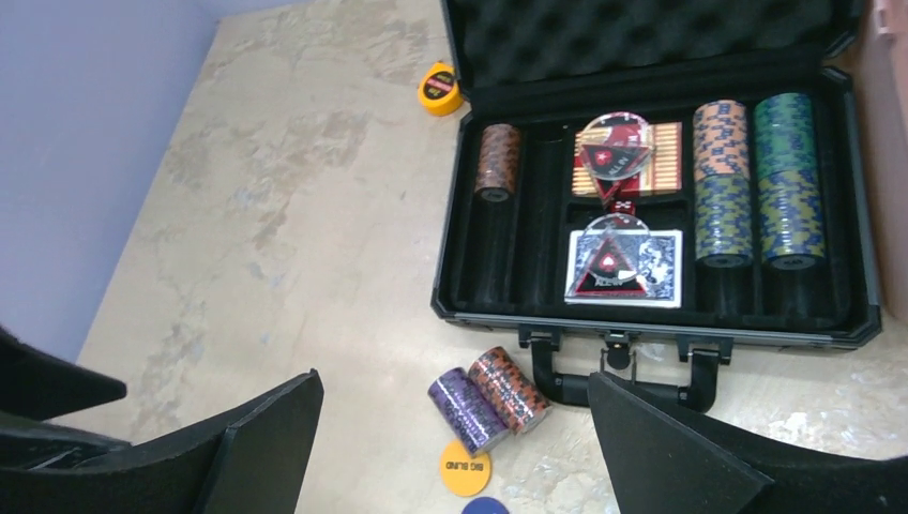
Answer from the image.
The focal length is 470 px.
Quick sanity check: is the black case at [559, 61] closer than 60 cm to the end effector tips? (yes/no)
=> Yes
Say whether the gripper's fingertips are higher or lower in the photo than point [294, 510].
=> Higher
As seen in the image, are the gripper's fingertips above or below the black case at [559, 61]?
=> Below
